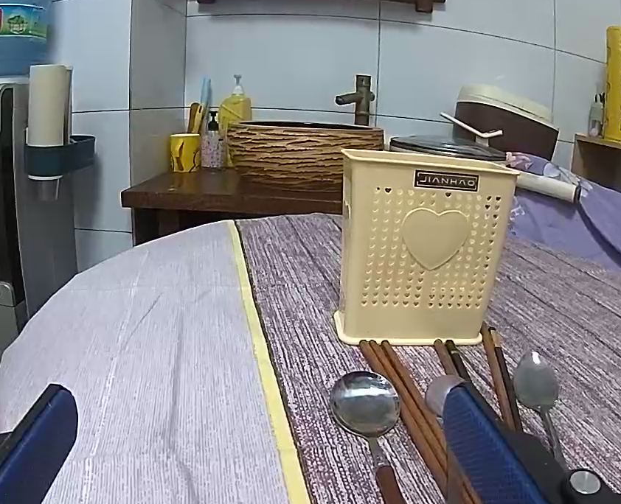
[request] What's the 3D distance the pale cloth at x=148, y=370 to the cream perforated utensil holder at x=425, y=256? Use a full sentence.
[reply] Measured in 3D, the distance from the pale cloth at x=148, y=370 to the cream perforated utensil holder at x=425, y=256 is 229mm.
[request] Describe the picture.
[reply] A cream perforated holder stands on a cloth-covered table with spoons and chopsticks lying in front of it, and a brown basin with a tap is behind.
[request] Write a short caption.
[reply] Spoons and chopsticks lie beside a cream holder on a covered table.
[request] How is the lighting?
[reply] Bright and fairly even
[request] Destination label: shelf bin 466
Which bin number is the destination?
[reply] The destination is shelf bin 466.
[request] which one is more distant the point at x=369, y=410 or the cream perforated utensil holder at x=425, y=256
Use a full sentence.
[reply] In terms of distance to the camera, between the point at x=369, y=410 and the cream perforated utensil holder at x=425, y=256 the larger belongs to the cream perforated utensil holder.
